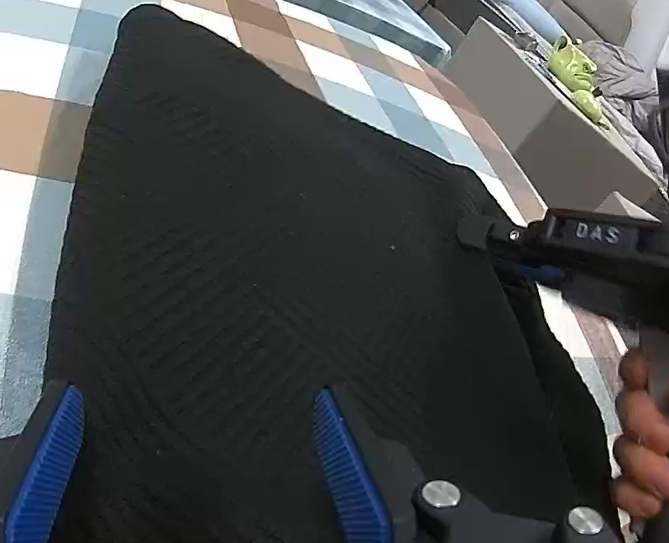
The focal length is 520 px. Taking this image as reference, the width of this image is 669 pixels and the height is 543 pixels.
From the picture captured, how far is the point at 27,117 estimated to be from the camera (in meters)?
0.24

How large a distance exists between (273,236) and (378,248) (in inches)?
2.57

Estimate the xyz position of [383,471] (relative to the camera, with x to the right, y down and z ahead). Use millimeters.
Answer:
(11, 37, 93)

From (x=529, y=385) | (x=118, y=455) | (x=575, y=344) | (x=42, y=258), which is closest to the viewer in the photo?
(x=118, y=455)

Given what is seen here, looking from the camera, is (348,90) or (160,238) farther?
(348,90)

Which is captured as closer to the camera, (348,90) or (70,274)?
(70,274)

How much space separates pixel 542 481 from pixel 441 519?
0.19m

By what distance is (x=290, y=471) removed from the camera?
170 mm

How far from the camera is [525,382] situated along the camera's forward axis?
0.27 m

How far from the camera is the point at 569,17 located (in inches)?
119.82

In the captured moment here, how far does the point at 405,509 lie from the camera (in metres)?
0.08

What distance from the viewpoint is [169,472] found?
0.477ft

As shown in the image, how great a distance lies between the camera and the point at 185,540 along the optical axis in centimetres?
13.4

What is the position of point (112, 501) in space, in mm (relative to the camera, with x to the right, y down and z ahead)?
(-61, 68, 131)

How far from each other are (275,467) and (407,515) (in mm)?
95

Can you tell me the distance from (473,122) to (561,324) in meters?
0.33

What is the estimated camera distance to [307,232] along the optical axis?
256 millimetres

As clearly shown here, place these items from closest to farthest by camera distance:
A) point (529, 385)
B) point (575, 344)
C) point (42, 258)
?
point (42, 258) → point (529, 385) → point (575, 344)

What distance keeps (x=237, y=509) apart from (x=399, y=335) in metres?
0.12

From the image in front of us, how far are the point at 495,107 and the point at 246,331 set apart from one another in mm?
1040

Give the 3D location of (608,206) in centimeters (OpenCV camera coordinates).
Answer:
(39.1, -8.5, 65.1)

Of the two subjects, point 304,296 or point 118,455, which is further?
point 304,296

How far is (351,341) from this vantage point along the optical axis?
22.8cm
